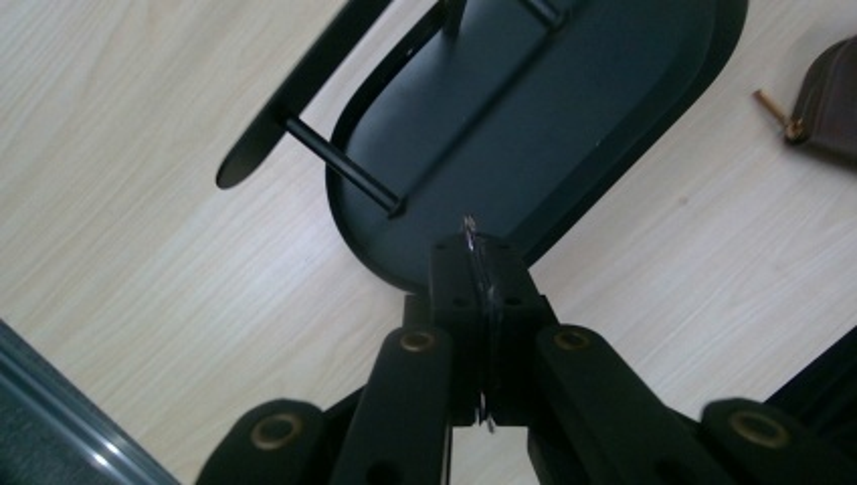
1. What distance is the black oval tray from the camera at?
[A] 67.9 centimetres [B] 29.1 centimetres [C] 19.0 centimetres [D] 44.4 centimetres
B
